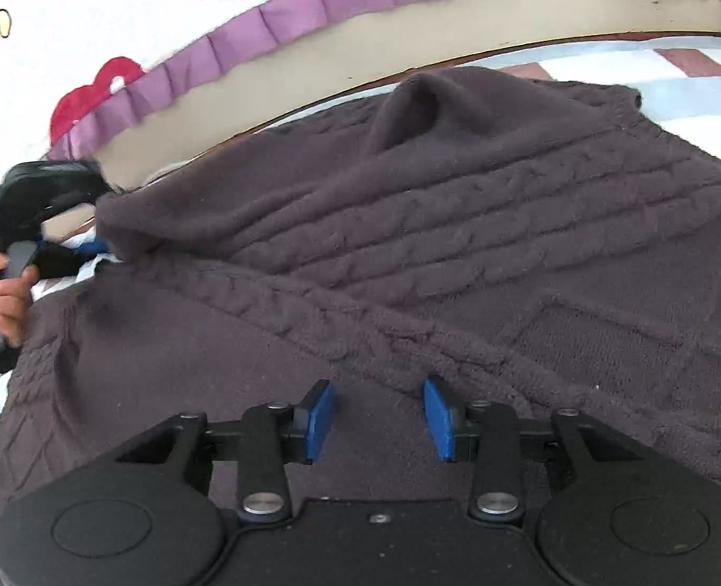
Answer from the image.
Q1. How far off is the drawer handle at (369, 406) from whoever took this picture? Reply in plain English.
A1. The camera can't see the drawer handle from here.

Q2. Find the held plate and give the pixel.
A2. I can't spot any held plate.

